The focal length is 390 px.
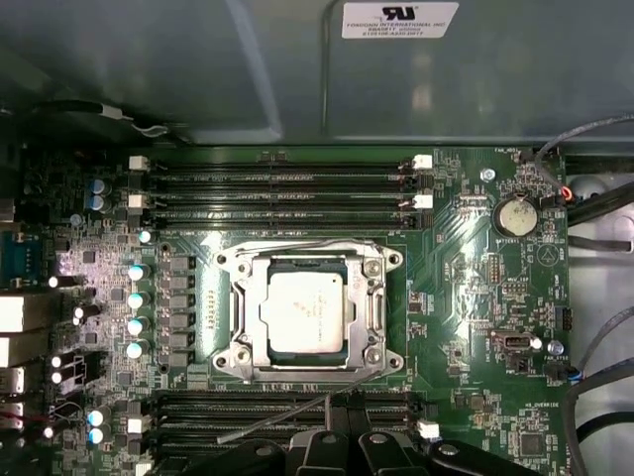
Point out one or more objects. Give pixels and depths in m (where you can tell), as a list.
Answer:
- thin wire locking lever (273, 417)
- cpu cover (248, 303): 0.209 m

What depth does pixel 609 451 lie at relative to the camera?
0.222 m

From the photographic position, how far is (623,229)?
0.230 meters

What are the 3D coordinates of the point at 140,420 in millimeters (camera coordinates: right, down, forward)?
(-88, 89, 195)

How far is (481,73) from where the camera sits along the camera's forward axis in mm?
139

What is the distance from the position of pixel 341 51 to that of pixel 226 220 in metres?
0.118

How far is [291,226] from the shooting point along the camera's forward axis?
0.214 metres

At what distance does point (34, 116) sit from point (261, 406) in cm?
17.3

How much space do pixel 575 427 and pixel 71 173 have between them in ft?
1.008

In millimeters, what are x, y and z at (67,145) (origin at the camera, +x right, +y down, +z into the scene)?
(-135, -54, 212)

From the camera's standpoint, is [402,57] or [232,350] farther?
[232,350]

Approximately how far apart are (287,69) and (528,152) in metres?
0.149

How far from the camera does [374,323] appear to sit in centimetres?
20.7

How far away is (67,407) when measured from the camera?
7.98 inches

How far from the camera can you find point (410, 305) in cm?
21.3

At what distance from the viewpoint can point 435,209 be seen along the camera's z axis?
0.708ft

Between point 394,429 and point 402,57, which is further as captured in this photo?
point 394,429

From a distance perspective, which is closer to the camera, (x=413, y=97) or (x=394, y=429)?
(x=413, y=97)
